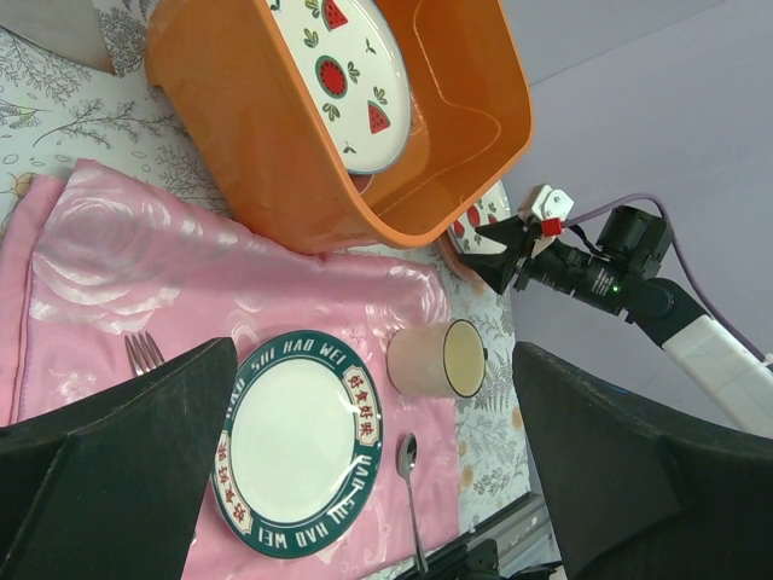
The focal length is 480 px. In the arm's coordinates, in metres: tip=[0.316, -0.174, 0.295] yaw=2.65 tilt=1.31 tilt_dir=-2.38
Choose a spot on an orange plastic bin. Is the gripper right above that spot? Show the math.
Orange plastic bin: pixel (219, 54)
Where the gripper would land: (76, 391)
Offset right in the picture ≈ 0.012 m
Offset up in the picture ≈ 0.216 m
Picture right, in the arm's axes = (cos(yaw), sin(yaw)) = (cos(2.65), sin(2.65)) = (-0.882, 0.472)
Picture up, in the arm's axes = (-sin(yaw), cos(yaw)) = (-0.472, -0.882)
Move = offset right × picture right + offset up × picture up = 0.012 × (-0.882, 0.472) + 0.216 × (-0.472, -0.882) = (-0.113, -0.185) m
Target = tip + move = (0.316, -0.174) + (-0.113, -0.185) = (0.203, -0.359) m
Distance to move = √((-0.113)² + (-0.185)²) = 0.217 m
Lined up (within 0.02 m)? 0.217 ≥ 0.02, so no
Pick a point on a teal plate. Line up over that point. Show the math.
Teal plate: pixel (302, 438)
Where the gripper would land: (76, 391)
Offset right in the picture ≈ 0.198 m
Offset up in the picture ≈ -0.029 m
Picture right, in the arm's axes = (cos(yaw), sin(yaw)) = (cos(2.65), sin(2.65)) = (-0.882, 0.472)
Picture up, in the arm's axes = (-sin(yaw), cos(yaw)) = (-0.472, -0.882)
Move = offset right × picture right + offset up × picture up = 0.198 × (-0.882, 0.472) + (-0.029) × (-0.472, -0.882) = (-0.161, 0.119) m
Target = tip + move = (0.316, -0.174) + (-0.161, 0.119) = (0.155, -0.055) m
Distance to move = √((-0.161)² + 0.119²) = 0.200 m
Lined up before the move (within 0.02 m)? 0.200 ≥ 0.02, so no
